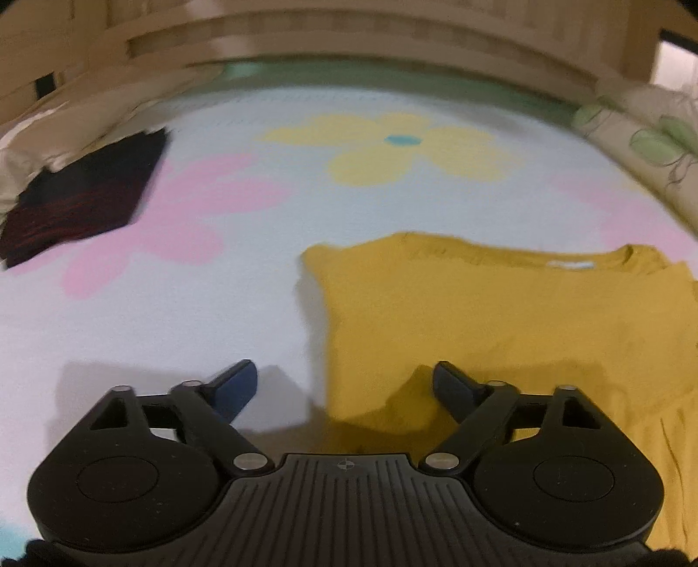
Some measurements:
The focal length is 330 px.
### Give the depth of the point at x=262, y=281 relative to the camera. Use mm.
176 mm.

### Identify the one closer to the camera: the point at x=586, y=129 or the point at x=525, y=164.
The point at x=525, y=164.

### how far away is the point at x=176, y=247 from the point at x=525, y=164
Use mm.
387 mm.

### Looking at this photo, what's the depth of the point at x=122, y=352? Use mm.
136 mm.

